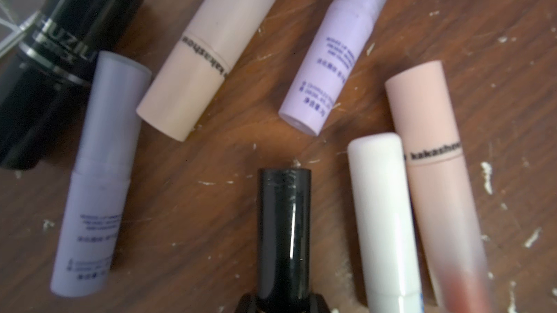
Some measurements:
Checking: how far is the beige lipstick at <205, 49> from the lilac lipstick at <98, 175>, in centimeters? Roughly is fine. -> Roughly 6 centimeters.
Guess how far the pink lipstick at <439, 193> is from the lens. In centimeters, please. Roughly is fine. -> Its depth is about 8 centimeters.
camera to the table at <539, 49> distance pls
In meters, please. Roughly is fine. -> That's 0.10 meters.
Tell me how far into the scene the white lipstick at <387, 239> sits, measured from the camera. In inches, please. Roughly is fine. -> Its depth is about 3 inches.
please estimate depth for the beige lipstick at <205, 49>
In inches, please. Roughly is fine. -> The depth is 3 inches.
